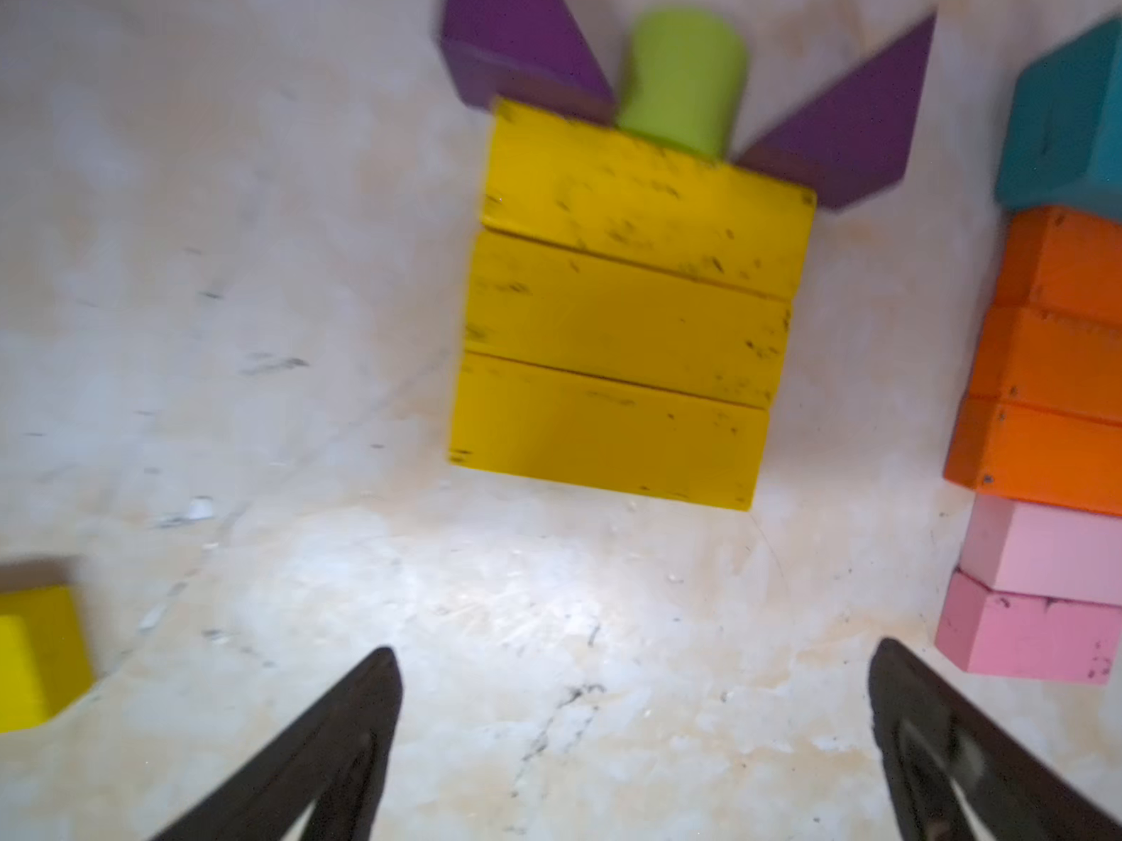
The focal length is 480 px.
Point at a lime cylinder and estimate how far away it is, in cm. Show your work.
Pixel: (679, 77)
Opposite edges: (626, 62), (741, 94)
Apparent size = √((741 − 626)² + (94 − 62)²) = 119 px
Real size ≈ 3.3 cm
Distance = focal length × real size / apparent size = 480 × 3.3 / 119 = 13.3 cm
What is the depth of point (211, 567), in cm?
14.0
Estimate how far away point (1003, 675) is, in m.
0.172
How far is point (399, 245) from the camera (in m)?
0.139
